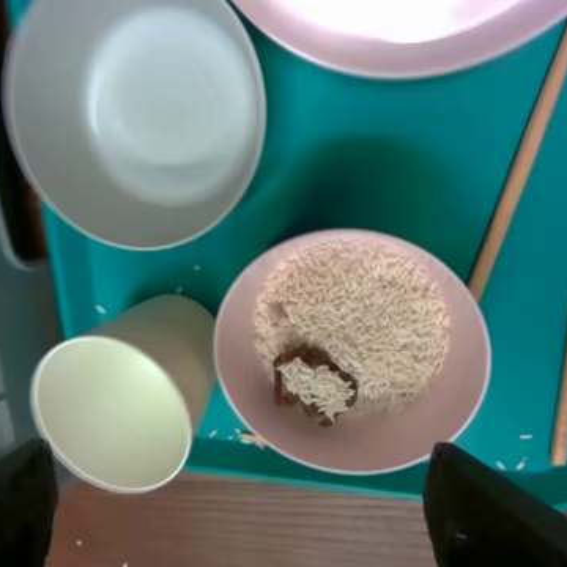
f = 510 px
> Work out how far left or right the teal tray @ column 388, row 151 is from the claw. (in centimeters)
6.9 cm to the right
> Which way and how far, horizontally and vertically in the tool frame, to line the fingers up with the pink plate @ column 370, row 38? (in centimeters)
5.6 cm to the right, 7.5 cm up
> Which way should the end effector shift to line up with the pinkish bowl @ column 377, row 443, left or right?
Right
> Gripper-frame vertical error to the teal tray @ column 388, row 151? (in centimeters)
2.7 cm up
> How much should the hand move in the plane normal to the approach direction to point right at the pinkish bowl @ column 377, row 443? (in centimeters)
6.7 cm to the right, 10.3 cm down
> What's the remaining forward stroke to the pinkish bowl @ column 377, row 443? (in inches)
4.8 in
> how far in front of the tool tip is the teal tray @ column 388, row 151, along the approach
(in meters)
0.170 m
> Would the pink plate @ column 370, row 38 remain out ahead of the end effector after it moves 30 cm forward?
No
